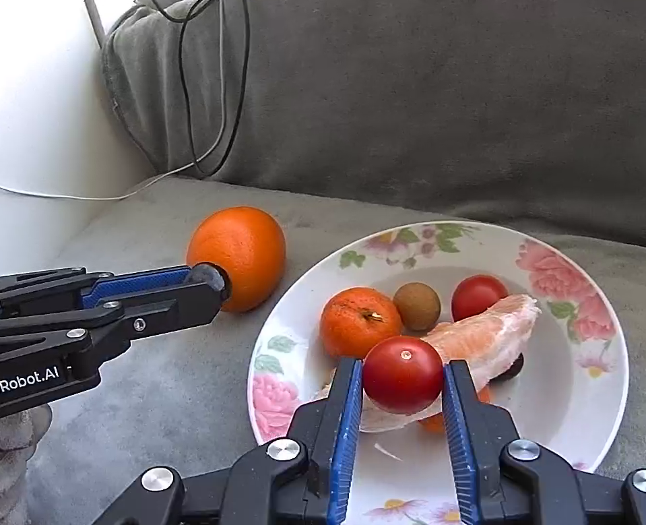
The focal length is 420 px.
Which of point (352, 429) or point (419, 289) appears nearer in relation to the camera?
point (352, 429)

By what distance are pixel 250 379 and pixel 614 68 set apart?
0.260m

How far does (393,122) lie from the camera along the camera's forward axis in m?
0.290

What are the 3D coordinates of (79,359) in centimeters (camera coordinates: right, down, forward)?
(-7.9, 3.0, 11.4)

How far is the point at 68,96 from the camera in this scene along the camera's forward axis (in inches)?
15.92

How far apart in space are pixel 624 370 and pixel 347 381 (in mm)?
122

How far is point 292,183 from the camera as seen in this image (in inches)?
15.57

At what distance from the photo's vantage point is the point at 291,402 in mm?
191

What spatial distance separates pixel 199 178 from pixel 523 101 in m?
0.365

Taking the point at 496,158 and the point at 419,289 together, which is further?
the point at 496,158

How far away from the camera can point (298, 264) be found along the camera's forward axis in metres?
0.293

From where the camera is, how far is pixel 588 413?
0.137 metres

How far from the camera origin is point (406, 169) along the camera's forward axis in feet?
1.033

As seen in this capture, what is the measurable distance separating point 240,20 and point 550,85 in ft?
0.785

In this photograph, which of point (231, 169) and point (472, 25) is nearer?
point (472, 25)

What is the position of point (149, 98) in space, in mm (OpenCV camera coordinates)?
(-202, -182, 417)

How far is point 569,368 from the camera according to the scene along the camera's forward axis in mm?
161

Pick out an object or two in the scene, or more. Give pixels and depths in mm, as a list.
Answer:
- floral white plate [589, 414]: 136 mm
- mandarin [358, 321]: 196 mm
- large orange [238, 257]: 243 mm
- grey couch backrest [529, 76]: 210 mm
- peeled pomelo wedge [481, 339]: 141 mm
- red cherry tomato [403, 374]: 112 mm
